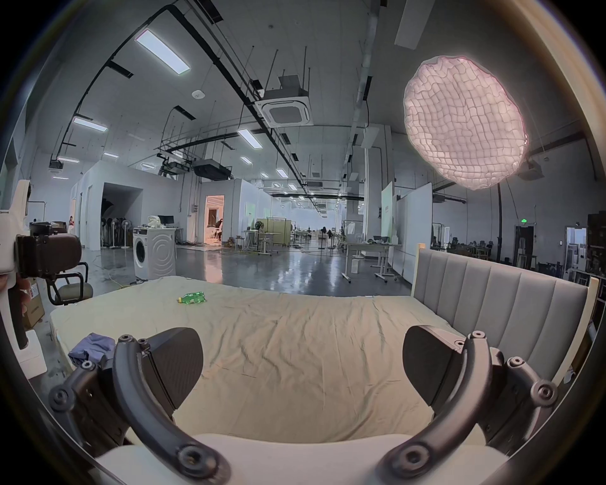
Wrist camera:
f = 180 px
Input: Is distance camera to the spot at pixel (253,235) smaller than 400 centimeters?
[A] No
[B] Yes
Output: A
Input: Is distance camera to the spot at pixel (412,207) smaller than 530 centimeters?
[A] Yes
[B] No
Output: A
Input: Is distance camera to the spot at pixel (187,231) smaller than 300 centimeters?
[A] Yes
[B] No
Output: B
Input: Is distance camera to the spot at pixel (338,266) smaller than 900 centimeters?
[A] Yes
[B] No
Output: A
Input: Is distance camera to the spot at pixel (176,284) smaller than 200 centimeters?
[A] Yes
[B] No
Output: A
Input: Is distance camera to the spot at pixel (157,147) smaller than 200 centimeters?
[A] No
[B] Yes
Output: A
